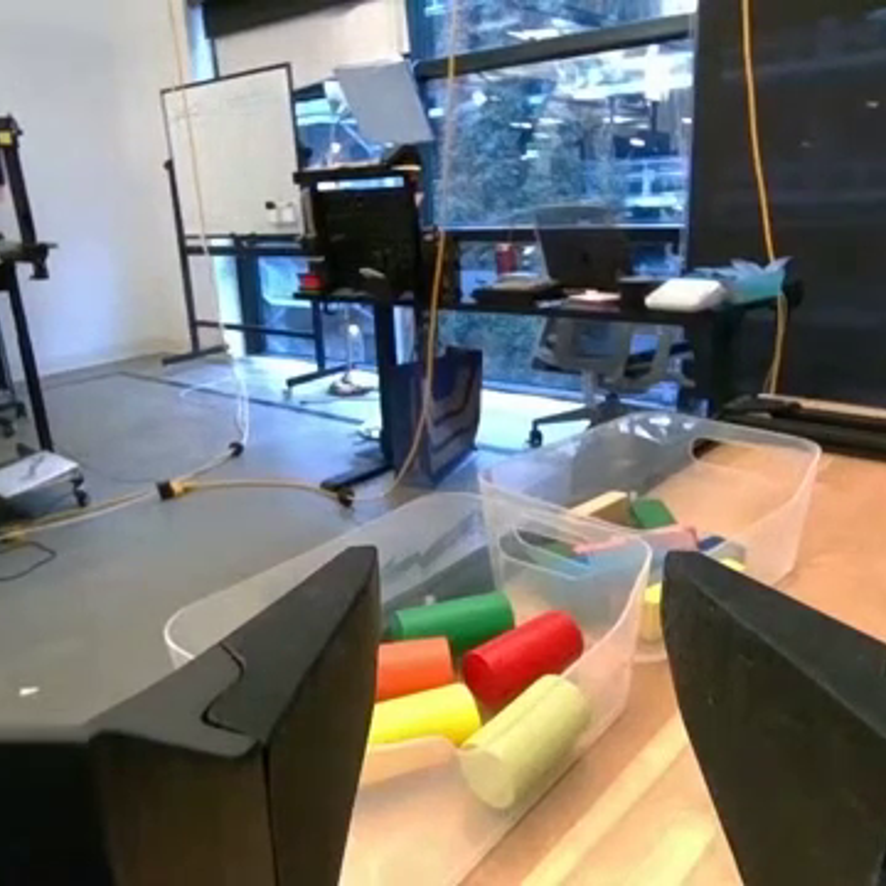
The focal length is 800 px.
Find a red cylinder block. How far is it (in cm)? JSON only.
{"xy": [535, 650], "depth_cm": 38.7}
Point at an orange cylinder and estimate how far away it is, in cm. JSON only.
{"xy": [414, 660], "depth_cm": 37.8}
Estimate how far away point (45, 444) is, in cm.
317.3
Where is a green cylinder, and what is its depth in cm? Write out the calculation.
Location: (468, 618)
Edges: (393, 639), (513, 614)
Span in pixels = sqrt((513 - 393)^2 + (639 - 614)^2) = 123 px
Actual span: about 6.4 cm
Depth = focal length * actual span / span in pixels = 800 * 6.4 / 123 = 41.6 cm
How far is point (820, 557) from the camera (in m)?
0.53
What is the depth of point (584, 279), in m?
2.44
